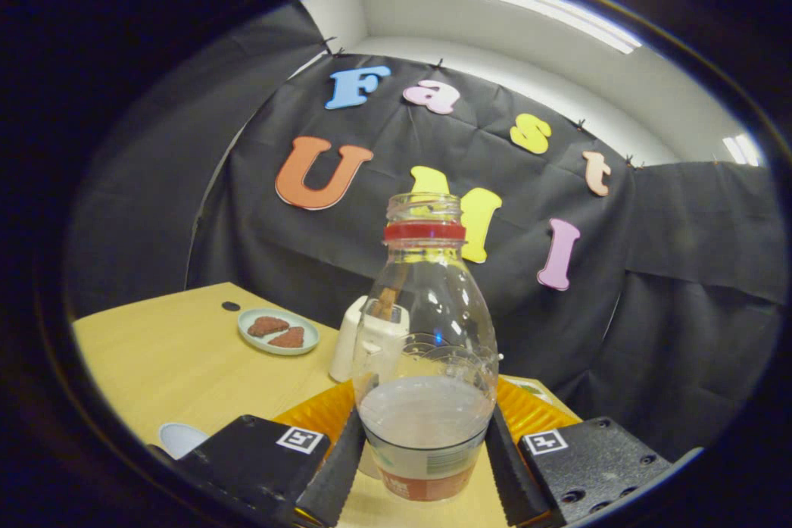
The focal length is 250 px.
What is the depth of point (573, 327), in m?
0.90
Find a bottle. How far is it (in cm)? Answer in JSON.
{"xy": [424, 351], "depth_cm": 7.8}
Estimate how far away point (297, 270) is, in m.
0.72
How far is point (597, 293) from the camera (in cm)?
90.8
